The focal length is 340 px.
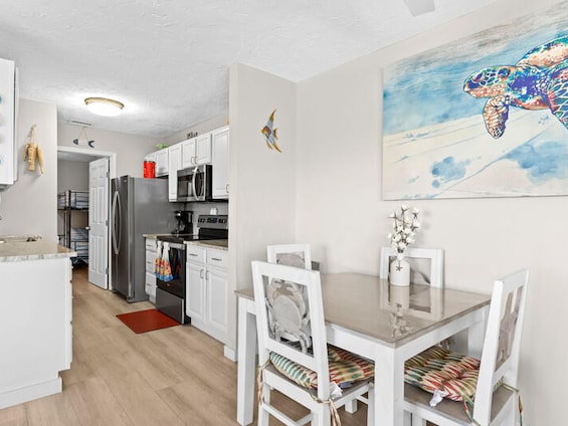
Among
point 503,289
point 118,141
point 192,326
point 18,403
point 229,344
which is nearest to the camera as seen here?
point 503,289

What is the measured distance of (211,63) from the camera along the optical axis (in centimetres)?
283

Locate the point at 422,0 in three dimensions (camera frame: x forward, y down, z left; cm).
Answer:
(154, -95, -62)

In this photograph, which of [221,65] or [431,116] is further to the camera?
[221,65]

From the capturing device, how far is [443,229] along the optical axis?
2.20 metres

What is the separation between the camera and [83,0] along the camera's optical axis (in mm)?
1964

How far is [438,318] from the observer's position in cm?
147

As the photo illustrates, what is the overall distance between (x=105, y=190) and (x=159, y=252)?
1.85 m

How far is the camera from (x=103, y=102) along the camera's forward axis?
359 cm

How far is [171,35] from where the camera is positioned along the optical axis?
2.37 meters

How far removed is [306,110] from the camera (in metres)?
3.15

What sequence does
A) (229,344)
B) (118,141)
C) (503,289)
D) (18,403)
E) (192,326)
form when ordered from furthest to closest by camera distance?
(118,141) > (192,326) > (229,344) > (18,403) > (503,289)

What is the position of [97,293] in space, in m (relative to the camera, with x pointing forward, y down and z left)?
(4.90, 1.16, 2.68)

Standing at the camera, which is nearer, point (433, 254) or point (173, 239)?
point (433, 254)

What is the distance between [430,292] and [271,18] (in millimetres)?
1938

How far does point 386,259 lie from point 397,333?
44.2 inches

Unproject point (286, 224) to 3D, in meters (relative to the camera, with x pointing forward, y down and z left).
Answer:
(3.14, 0.11, -0.02)

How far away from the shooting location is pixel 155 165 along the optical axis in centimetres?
498

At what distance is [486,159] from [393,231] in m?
0.68

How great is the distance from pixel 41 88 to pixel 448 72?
3.66 m

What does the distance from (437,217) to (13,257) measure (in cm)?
267

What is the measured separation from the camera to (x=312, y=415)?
1.61 m

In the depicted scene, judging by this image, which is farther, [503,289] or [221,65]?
[221,65]
